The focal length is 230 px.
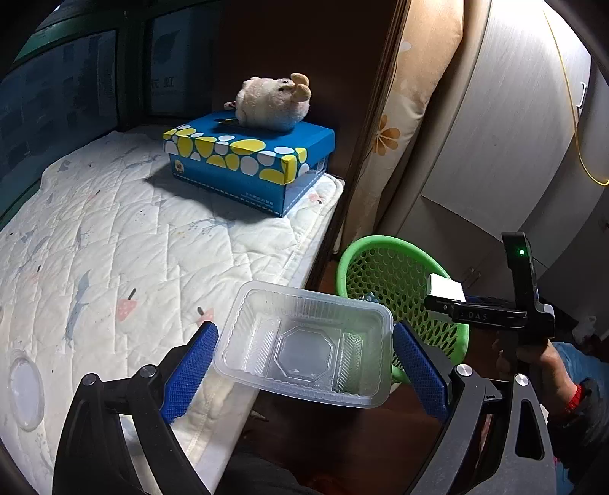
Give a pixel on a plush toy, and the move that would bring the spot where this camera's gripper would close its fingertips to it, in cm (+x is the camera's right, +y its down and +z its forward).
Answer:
(274, 101), offset (-3.6, -22.8, 11.0)

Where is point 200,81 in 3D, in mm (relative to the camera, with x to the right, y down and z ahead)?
(-294, -503, 475)

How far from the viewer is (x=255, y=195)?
0.289 m

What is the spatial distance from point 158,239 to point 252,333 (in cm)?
20.2

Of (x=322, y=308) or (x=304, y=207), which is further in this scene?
(x=304, y=207)

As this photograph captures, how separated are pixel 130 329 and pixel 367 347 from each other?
0.209 meters

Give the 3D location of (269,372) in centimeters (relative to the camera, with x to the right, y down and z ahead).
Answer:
(-1.9, 6.2, 11.6)

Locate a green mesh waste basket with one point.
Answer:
[381, 267]

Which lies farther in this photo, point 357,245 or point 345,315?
point 357,245

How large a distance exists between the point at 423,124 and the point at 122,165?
88.2cm

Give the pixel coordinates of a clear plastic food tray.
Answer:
(305,343)

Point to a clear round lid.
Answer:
(25, 392)

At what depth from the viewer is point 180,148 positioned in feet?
0.906

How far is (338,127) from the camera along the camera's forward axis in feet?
1.132

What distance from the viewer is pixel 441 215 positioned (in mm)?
612

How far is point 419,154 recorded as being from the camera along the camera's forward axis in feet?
2.116

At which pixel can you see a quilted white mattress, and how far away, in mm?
(114,248), 229 mm

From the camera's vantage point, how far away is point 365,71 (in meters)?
0.264

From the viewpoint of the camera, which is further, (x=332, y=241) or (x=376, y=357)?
(x=332, y=241)

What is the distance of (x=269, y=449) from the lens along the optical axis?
52.9 cm

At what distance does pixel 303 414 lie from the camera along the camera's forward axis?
0.624 meters

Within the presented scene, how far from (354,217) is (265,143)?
66.4 cm

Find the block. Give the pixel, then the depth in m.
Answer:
(445, 288), 0.280 m
